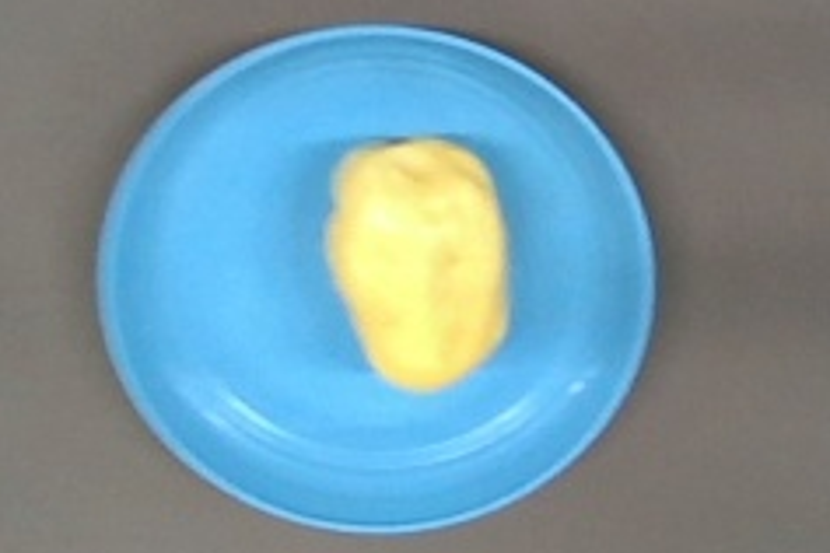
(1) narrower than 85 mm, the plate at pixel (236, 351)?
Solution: no
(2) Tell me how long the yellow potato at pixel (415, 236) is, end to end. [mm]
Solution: Approximately 87 mm.
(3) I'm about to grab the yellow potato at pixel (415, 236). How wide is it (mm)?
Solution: I'd say 59 mm.
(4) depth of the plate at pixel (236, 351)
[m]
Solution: About 0.510 m from the camera.
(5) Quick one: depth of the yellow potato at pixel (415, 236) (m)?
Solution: Approximately 0.446 m.
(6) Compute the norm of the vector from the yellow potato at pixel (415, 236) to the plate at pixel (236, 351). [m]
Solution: Just about 0.104 m.
